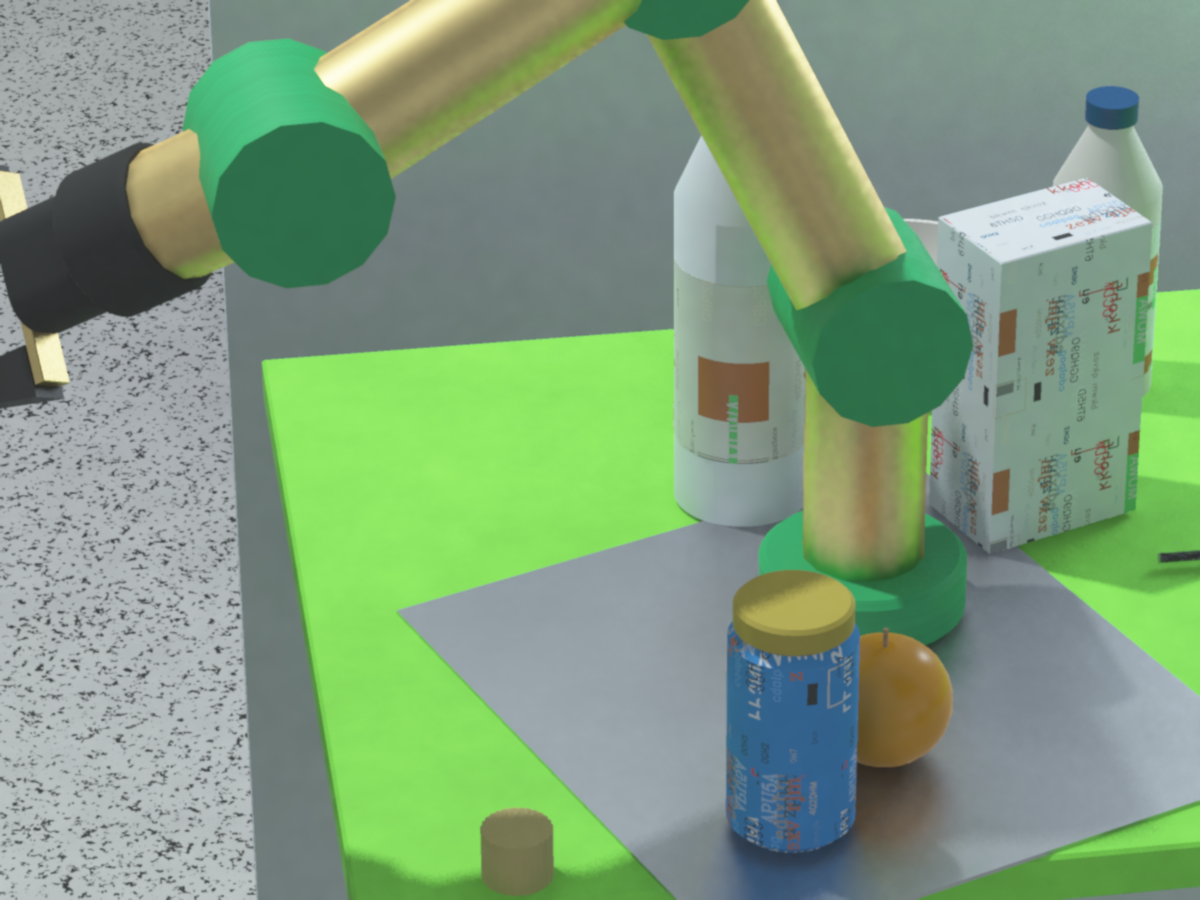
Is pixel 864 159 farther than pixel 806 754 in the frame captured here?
Yes

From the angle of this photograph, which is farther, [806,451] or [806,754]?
[806,451]

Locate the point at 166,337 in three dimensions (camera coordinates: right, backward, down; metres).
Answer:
(-0.415, -4.431, -0.108)

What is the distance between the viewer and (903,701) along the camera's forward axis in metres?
2.311

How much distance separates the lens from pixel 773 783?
2.258 metres

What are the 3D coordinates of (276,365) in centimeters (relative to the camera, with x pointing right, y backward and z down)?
(-19.0, -272.4, -5.0)

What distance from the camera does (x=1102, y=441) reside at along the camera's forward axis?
8.304 feet

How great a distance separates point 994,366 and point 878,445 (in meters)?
0.108

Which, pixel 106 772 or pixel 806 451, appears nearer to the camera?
pixel 806 451

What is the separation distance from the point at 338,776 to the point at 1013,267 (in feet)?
1.470

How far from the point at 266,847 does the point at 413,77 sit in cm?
108.8

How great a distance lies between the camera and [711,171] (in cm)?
246.6

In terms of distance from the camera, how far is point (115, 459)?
4229 millimetres

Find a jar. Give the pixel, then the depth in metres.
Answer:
(792,711), 2.235 metres

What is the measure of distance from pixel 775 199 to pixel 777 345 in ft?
0.658

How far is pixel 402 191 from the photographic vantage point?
2.904 meters

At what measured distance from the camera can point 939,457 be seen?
2550 millimetres

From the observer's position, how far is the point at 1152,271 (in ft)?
8.676
